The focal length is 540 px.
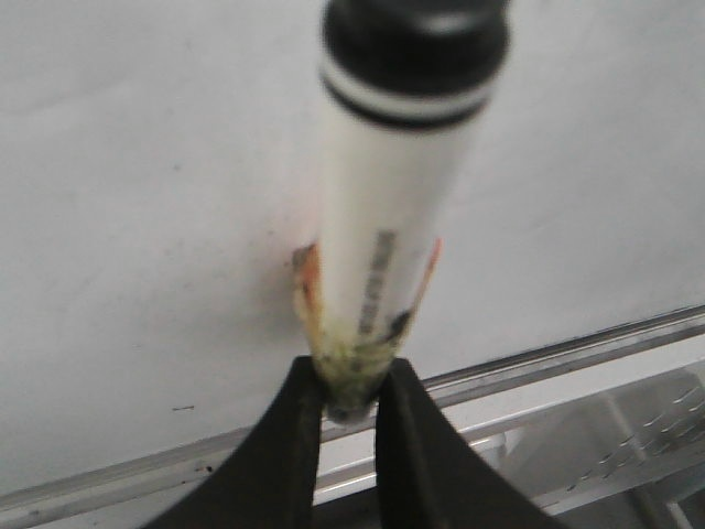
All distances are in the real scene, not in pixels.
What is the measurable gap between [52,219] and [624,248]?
0.139 metres

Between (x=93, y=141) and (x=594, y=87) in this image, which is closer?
(x=93, y=141)

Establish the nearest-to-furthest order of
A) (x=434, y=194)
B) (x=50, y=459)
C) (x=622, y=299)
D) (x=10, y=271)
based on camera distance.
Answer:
1. (x=434, y=194)
2. (x=10, y=271)
3. (x=50, y=459)
4. (x=622, y=299)

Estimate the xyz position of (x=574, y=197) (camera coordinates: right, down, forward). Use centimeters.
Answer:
(5.0, -1.0, 12.4)

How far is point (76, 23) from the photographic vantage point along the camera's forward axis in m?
0.064

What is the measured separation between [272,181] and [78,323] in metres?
0.049

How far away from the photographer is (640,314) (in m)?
0.197

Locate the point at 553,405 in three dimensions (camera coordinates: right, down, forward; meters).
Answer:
(0.088, 0.071, 0.239)

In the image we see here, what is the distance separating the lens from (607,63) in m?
0.095

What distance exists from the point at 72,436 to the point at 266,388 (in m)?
0.050

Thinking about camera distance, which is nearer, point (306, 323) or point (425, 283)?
point (306, 323)

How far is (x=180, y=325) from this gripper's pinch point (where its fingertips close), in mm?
40

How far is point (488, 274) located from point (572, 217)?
24mm

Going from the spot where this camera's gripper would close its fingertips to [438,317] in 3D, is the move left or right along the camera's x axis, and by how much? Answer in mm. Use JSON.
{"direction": "right", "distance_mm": 24}

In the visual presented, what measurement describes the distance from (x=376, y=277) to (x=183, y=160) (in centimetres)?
3.5

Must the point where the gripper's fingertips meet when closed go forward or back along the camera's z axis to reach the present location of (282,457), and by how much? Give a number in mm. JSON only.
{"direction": "back", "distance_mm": 41}

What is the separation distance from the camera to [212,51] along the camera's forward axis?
0.071 meters

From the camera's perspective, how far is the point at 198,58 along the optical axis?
72 millimetres

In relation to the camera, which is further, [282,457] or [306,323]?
[306,323]

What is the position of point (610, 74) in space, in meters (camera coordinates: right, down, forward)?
(0.046, -0.030, 0.097)

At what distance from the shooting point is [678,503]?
2.970 ft

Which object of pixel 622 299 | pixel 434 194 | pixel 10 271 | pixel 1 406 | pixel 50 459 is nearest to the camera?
pixel 434 194

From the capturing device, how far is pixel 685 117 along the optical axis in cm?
11.3

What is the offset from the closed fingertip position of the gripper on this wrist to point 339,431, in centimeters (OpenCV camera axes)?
(-0.5, 4.4, 10.5)

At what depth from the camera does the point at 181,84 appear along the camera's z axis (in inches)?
2.90

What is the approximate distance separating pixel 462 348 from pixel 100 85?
0.437 feet

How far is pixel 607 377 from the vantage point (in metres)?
0.245
